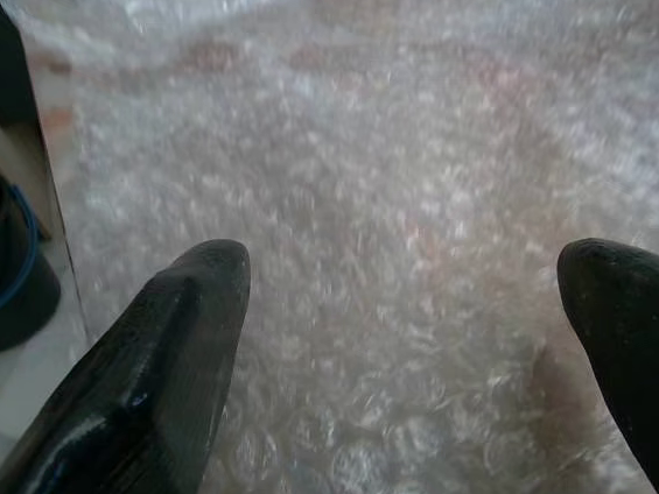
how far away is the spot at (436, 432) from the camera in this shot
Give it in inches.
Approximately 3.9 inches.
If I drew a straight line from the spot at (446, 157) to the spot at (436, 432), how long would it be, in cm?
Approximately 8.1 centimeters.
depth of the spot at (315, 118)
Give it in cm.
Approximately 15.7 centimeters.
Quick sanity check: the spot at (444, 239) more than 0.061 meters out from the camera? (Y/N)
Y.
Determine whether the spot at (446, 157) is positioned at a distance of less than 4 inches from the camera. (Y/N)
N.
